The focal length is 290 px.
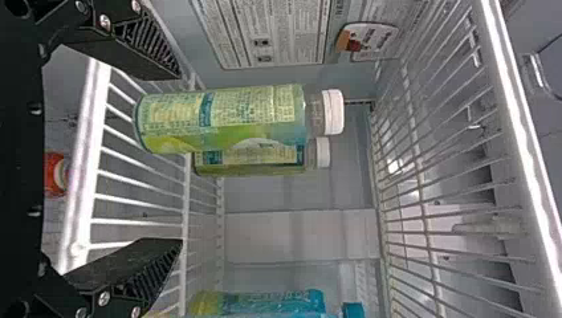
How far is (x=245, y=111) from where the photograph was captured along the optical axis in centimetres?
23.9

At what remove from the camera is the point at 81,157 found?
189 mm

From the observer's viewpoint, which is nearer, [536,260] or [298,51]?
[536,260]

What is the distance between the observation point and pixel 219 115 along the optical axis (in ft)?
0.79

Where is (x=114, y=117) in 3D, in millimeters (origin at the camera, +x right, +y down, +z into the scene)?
(-327, -78, 548)

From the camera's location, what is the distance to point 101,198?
19.9 centimetres

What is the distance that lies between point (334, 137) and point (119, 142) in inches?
16.06

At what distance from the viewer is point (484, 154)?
514 mm

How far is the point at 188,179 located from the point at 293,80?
0.22 meters

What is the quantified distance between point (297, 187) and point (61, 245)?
389 millimetres

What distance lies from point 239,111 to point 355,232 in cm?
33.9

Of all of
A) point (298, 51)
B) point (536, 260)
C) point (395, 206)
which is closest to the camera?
point (536, 260)

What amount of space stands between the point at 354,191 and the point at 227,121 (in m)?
0.34

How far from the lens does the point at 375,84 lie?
18.13 inches

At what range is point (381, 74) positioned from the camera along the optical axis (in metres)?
0.43

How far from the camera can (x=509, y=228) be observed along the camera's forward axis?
1.410 ft

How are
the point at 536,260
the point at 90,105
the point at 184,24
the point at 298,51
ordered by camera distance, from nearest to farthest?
the point at 536,260, the point at 90,105, the point at 184,24, the point at 298,51

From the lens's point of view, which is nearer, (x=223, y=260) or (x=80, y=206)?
(x=80, y=206)

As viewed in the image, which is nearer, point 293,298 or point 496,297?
point 293,298

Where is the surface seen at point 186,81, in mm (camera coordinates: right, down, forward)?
(-132, -101, 381)

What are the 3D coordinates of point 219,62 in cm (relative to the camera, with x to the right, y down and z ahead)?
(-9.1, -13.0, 39.5)

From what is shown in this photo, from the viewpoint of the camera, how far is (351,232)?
0.49 m

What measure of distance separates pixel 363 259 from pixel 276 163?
0.25m
